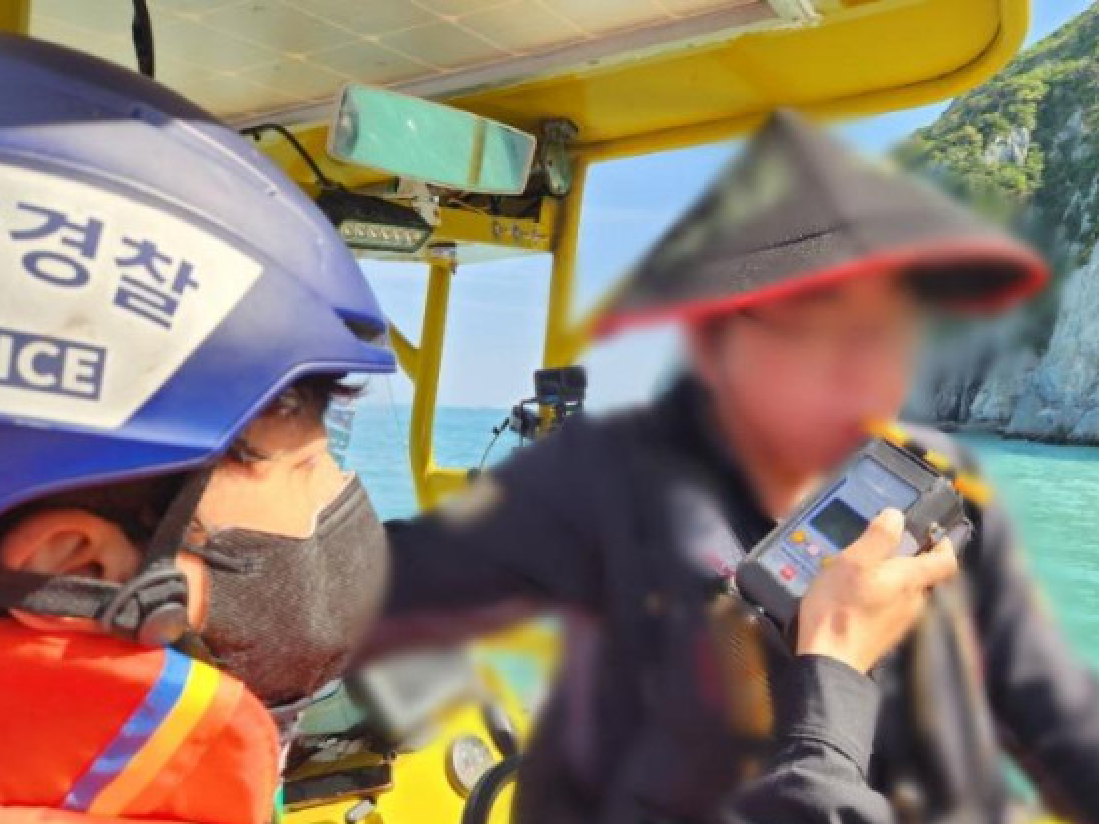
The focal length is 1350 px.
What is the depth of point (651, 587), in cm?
87.0
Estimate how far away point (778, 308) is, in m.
0.795
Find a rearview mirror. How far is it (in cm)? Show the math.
Pixel: (429, 142)
Edges: (334, 118), (529, 166)
Span in pixels = √((529 - 334)² + (166 - 118)²) = 201 px
Real span ≈ 21.9 cm
Distance = focal length × real span / span in pixels = 1350 × 21.9 / 201 = 147.1 cm
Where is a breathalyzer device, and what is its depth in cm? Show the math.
Pixel: (848, 521)
Edges: (738, 587), (944, 473)
Span in pixels = √((944 - 738)² + (587 - 473)²) = 235 px
Real span ≈ 14.1 cm
Distance = focal length × real span / span in pixels = 1350 × 14.1 / 235 = 81.0 cm
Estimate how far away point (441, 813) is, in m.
2.012
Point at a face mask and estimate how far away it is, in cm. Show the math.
Pixel: (294, 599)
Edges: (228, 671), (373, 511)
Span in pixels = √((373 - 228)² + (671 - 511)²) = 216 px
Real span ≈ 14.1 cm
Distance = focal length × real span / span in pixels = 1350 × 14.1 / 216 = 88.1 cm
